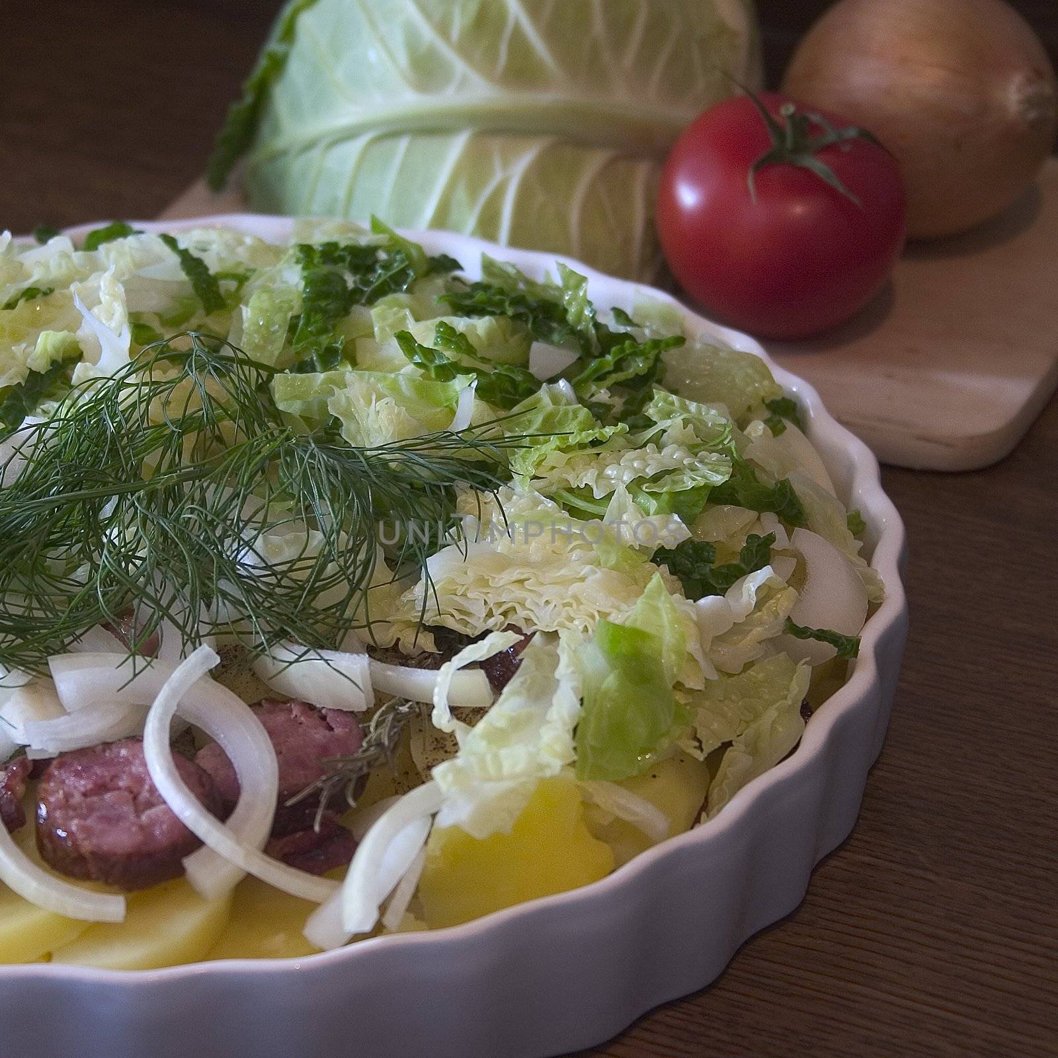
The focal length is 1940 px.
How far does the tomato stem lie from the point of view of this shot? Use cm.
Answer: Approximately 58.2 centimeters.
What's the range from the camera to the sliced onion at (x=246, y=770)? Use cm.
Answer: Roughly 39.2 centimeters.
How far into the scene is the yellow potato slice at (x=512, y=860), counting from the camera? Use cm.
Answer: That's 37.9 centimeters.
